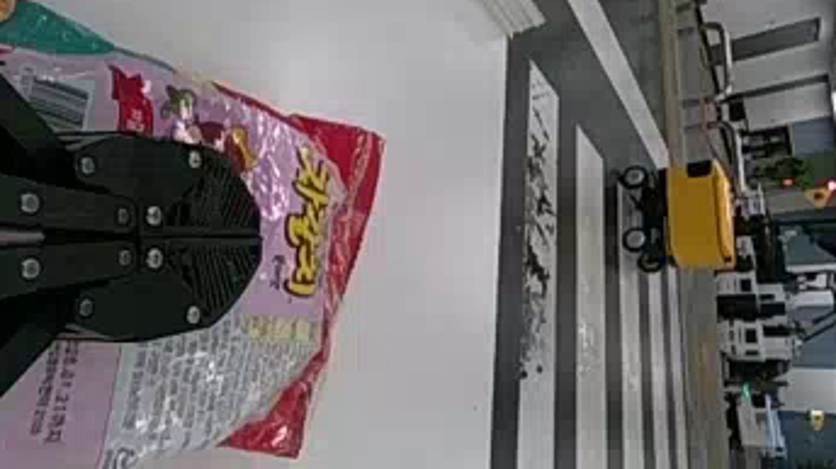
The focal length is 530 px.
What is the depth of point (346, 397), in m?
0.337
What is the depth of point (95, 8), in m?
0.231
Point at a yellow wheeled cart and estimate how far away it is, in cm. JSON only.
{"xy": [681, 195], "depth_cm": 386.5}
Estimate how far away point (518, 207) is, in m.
2.453
